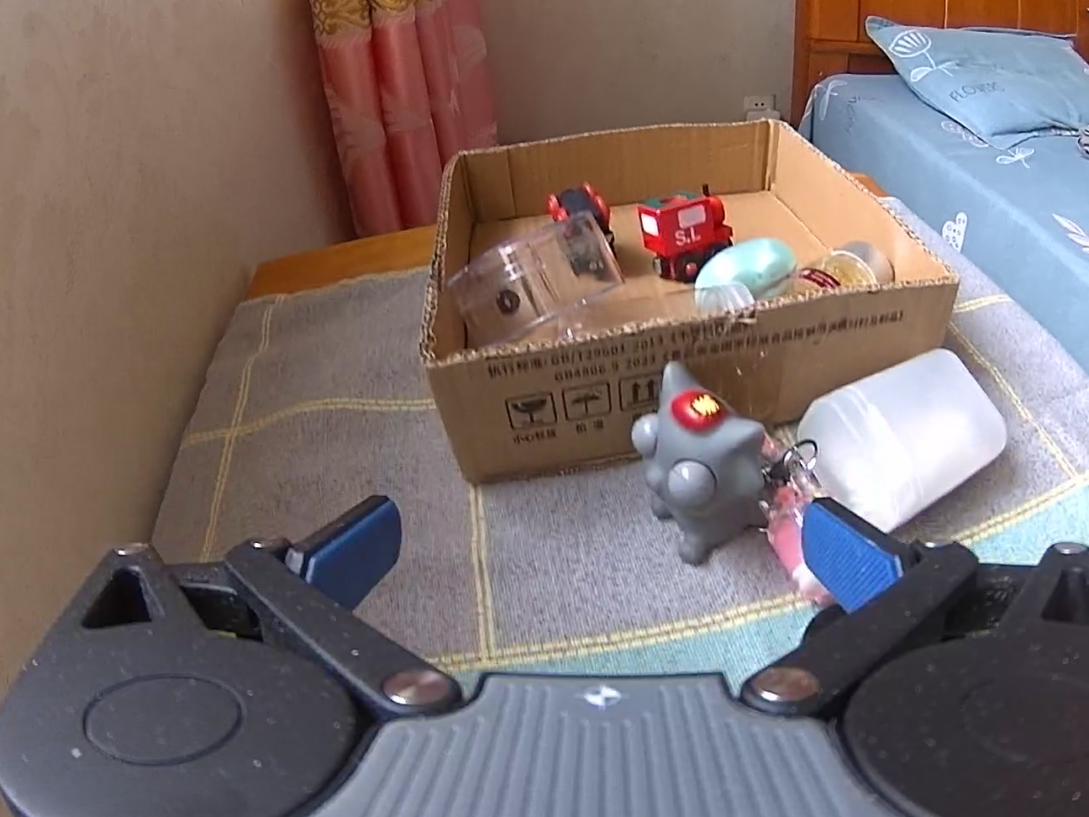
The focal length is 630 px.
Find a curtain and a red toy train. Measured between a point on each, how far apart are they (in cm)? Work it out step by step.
Curtain: at (399, 26), depth ≈ 60.3 cm
Red toy train: at (682, 228), depth ≈ 35.6 cm
Gap across the image ≈ 39.8 cm
Depth gap = 60.3 - 35.6 = 24.7 cm
Distance = sqrt(gap across the image^2 + depth gap^2) = sqrt(39.8^2 + 24.7^2) = 46.8 cm
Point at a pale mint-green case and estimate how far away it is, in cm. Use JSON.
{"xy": [748, 270], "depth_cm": 30.9}
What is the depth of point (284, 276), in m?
0.454
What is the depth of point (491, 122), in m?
1.074
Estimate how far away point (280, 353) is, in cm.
36.8
